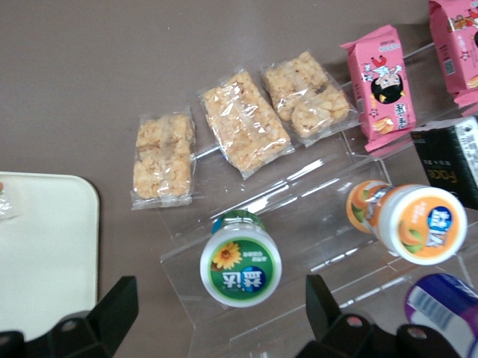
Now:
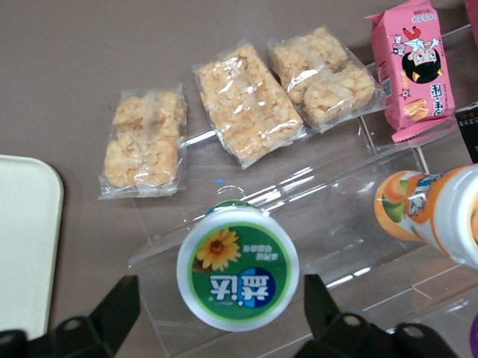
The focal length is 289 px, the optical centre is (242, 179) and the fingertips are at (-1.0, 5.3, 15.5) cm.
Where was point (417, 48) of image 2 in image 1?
[384, 74]
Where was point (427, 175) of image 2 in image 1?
[384, 186]
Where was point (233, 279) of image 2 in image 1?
[237, 274]
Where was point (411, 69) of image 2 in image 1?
[379, 92]
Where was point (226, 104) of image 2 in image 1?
[227, 124]
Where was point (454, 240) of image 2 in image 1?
[389, 241]
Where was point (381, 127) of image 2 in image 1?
[359, 134]
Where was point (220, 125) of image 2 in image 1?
[223, 143]
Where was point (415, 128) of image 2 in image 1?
[384, 139]
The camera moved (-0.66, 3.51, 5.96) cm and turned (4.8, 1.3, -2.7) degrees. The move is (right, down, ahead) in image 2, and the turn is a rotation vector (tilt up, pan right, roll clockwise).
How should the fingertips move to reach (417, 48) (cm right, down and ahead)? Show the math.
Same point in image 1: (384, 74)
Lens distortion: small
With the camera's turn undone = (384, 74) rotated by (-4.8, -1.3, 2.7) degrees = (377, 108)
Parallax in y = 108 - 48 = 60 px
Pixels from centre = 108 - 179 = -71 px
Depth = (focal length · move down - pixels from centre · move ahead) / parallax = (289 · 3.51 - (-71) · 5.96) / 60 = (1014.39 - (-423.16)) / 60 = 1437.55 / 60 = 24.0 cm
Right of the camera ≈ 14.8 cm
Down from the camera ≈ -11.0 cm
Offset = (right, down, depth) - fingertips = (14.8, -11.0, 24.0) - (-1.0, 5.3, 15.5) = (15.8, -16.3, 8.5) cm
Between the fingers? no
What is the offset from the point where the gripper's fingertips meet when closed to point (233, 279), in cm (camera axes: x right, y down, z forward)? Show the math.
Same point in image 1: (237, 274)
Lens distortion: small
With the camera's turn undone = (237, 274) rotated by (-4.8, -1.3, 2.7) degrees = (225, 301)
Parallax in y = 301 - 279 = 22 px
Pixels from centre = 301 - 179 = 122 px
Depth = (focal length · move down - pixels from centre · move ahead) / parallax = (289 · 3.51 - 122 · 5.96) / 22 = (1014.39 - 727.12) / 22 = 287.27 / 22 = 13.1 cm
Right of the camera = (x - centre x) · depth / focal length = (233 - 242) · 13.1 / 289 = -0.4 cm
Down from the camera = (y - centre y) · depth / focal length = (279 - 179) · 13.1 / 289 = 4.5 cm
Offset = (right, down, depth) - fingertips = (-0.4, 4.5, 13.1) - (-1.0, 5.3, 15.5) = (0.6, -0.8, -2.4) cm
Between the fingers? maybe
